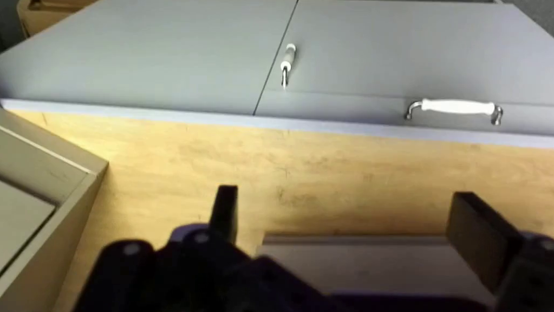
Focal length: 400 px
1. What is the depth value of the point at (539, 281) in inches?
3.7 inches
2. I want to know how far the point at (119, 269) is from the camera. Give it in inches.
3.8 inches
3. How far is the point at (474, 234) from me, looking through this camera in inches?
5.6 inches
